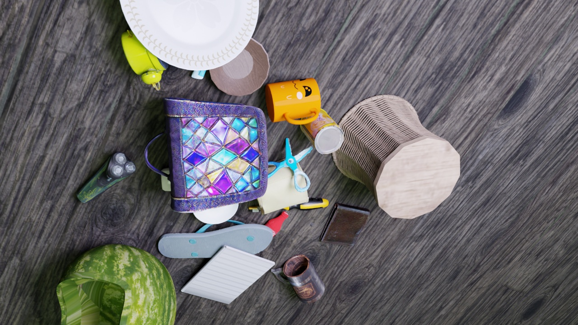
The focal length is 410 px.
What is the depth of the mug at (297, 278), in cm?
110.4
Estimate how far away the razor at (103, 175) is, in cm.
82.6
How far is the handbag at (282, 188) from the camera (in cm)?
94.1
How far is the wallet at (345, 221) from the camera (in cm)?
108.1
